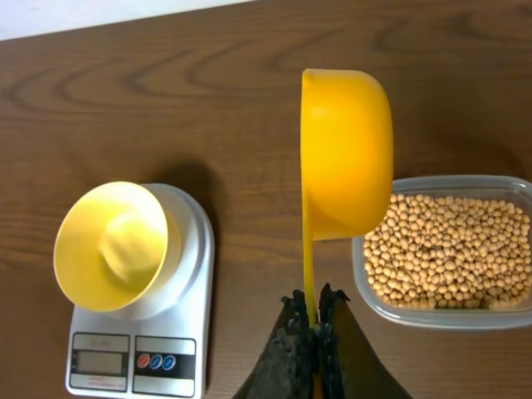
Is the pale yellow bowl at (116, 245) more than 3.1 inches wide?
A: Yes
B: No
A
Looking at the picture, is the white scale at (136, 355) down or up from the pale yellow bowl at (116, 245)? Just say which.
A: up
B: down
B
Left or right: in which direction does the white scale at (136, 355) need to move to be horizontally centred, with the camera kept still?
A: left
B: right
B
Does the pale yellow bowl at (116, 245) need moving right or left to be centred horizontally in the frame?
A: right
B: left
A
